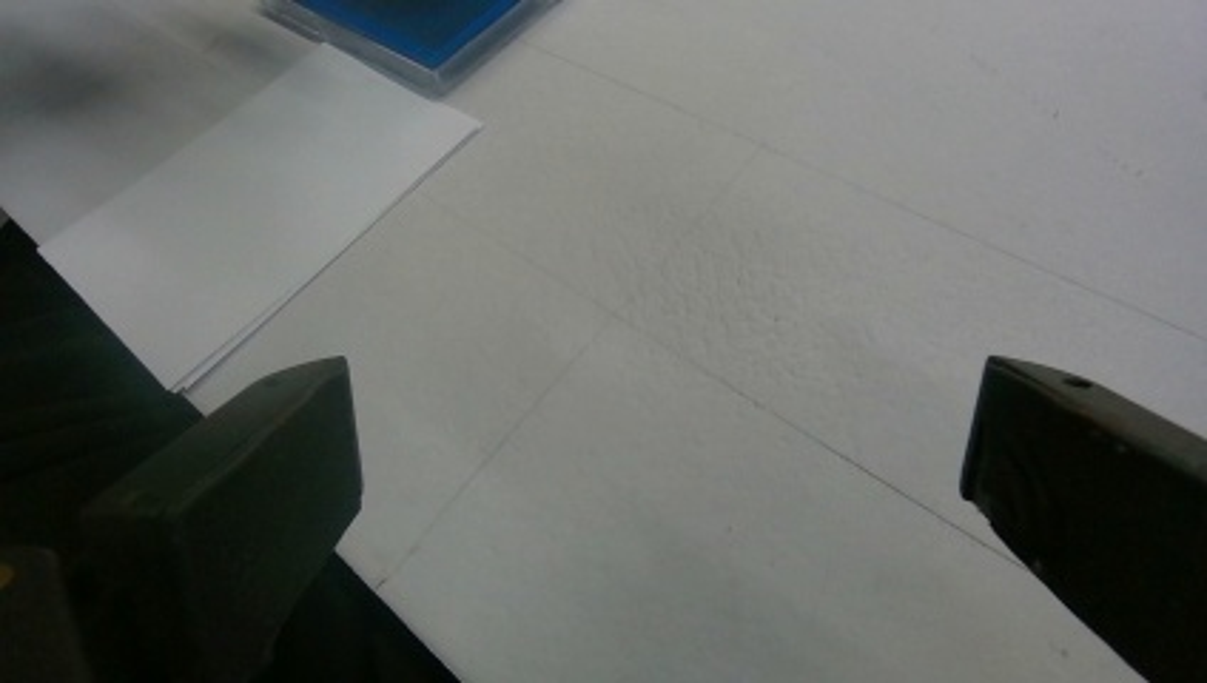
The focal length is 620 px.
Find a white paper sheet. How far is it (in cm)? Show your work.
Location: (189, 257)
Endpoints: (107, 324), (387, 82)
Span in pixels = √((387 − 107)² + (324 − 82)²) = 370 px
True span ≈ 14.7 cm
Depth = focal length × true span / span in pixels = 620 × 14.7 / 370 = 24.6 cm
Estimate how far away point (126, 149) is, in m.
0.27
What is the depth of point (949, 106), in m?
0.24
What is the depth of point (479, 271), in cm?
22.0
